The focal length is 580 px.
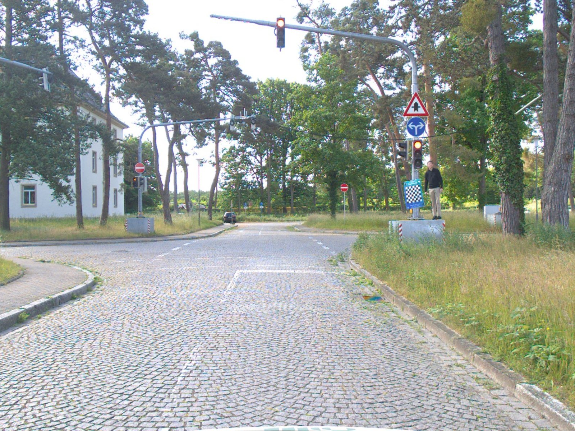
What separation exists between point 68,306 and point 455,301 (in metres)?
6.56

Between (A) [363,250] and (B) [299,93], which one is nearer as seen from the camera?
(A) [363,250]

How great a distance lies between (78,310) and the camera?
9608mm

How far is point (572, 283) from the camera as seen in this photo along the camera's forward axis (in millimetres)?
6450

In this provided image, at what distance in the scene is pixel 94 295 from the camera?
460 inches

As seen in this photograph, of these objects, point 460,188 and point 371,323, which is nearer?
point 371,323

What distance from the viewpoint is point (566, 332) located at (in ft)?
18.4

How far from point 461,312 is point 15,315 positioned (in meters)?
6.44

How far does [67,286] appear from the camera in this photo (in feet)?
38.9

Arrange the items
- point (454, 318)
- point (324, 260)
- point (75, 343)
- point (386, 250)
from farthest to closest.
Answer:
point (324, 260), point (386, 250), point (454, 318), point (75, 343)

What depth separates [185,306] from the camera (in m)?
9.22

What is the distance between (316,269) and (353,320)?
681cm

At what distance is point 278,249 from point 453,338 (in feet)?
50.4

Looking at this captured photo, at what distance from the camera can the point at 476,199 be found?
48.8m

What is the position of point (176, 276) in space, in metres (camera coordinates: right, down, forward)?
(-2.67, 1.39, 13.97)

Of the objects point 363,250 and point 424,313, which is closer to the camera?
point 424,313

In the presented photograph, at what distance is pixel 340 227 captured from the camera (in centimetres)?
4379

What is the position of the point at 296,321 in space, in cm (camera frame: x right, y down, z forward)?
(13, 138, 795)

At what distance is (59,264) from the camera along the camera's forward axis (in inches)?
714

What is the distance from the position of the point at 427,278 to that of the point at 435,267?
2080 millimetres

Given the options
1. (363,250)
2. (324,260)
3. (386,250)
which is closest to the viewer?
(386,250)

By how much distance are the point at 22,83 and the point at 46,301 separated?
31.0 m

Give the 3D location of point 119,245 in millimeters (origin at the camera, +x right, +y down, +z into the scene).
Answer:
(-7755, 1326, 26709)
